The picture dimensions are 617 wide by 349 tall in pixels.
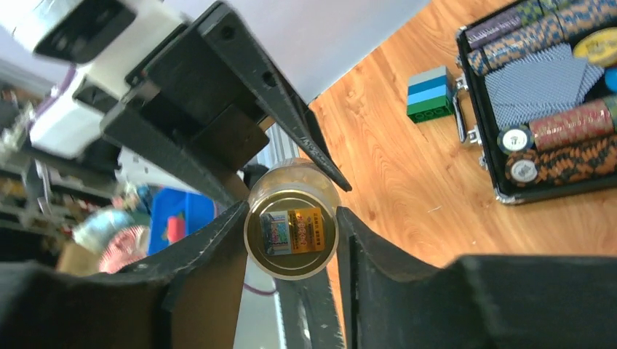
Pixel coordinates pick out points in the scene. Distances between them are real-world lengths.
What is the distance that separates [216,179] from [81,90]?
19.1cm

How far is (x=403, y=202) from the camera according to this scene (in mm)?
496

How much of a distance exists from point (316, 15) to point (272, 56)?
0.436 ft

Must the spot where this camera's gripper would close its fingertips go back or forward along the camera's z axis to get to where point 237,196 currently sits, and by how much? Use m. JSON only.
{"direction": "forward", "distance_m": 0.047}

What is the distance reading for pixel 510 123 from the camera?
0.406 m

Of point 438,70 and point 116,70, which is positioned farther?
point 438,70

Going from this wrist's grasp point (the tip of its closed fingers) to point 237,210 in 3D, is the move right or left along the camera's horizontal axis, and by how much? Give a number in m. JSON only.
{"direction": "left", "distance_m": 0.023}

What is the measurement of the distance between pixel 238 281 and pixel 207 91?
0.119 m

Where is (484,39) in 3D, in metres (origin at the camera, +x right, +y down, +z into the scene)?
(0.264, -0.197, 0.457)

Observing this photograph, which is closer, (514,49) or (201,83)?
(201,83)

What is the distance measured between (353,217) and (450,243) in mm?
360

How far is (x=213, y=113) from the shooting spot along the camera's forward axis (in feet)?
0.661

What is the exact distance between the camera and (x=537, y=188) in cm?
35.8

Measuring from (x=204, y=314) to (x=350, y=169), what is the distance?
1.731 ft

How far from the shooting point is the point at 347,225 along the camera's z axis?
0.112m

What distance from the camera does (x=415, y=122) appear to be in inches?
20.98

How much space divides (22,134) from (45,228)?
518.7cm

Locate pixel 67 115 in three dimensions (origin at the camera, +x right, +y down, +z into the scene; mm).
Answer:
(-262, -62, 339)

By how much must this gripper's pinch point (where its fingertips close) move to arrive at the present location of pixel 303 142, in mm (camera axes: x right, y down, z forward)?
(5, -36, 35)

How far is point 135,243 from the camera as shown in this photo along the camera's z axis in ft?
4.553

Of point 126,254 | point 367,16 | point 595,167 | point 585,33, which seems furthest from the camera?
point 126,254

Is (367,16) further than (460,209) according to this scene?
Yes

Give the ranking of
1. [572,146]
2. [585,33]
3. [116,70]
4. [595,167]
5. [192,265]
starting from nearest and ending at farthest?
[192,265] → [116,70] → [595,167] → [572,146] → [585,33]

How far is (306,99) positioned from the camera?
0.823 m

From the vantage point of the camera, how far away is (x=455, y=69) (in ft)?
1.706

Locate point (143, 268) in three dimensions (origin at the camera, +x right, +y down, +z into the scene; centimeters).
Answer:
(-3.8, 2.2, 7.2)

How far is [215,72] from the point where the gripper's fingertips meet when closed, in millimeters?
99
